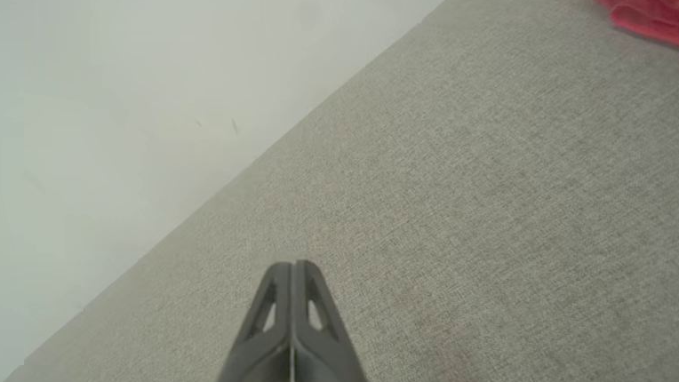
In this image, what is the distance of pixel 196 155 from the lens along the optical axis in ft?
2.084

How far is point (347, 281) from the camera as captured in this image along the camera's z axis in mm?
219

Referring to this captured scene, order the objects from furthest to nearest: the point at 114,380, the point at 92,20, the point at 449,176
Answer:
1. the point at 92,20
2. the point at 114,380
3. the point at 449,176

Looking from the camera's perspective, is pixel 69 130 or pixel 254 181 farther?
pixel 69 130

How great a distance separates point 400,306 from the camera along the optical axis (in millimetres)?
189

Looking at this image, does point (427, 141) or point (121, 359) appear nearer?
point (427, 141)

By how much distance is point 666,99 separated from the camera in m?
0.184

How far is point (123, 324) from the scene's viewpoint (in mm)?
347

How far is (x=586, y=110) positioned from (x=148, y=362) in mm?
291

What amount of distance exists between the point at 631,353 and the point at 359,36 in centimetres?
52.7

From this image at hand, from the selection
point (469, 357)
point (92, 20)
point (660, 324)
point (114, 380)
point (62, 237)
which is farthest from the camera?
point (62, 237)

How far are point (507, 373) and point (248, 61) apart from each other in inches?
20.86

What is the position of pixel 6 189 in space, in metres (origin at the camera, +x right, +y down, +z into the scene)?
(-0.493, -0.005, 0.618)

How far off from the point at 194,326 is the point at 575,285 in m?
0.222

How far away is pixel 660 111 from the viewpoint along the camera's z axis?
18.1cm

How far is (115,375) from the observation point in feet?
0.960

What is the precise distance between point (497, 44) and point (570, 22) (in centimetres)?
4.1

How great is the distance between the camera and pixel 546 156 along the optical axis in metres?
0.199

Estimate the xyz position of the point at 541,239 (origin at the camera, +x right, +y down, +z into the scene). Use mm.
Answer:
(78, 19, 173)

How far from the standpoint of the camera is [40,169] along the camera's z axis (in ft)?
2.018

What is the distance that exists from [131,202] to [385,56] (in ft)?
1.481

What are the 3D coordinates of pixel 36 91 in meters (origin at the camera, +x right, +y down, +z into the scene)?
(-0.397, -0.131, 0.571)

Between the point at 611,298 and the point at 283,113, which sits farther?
the point at 283,113
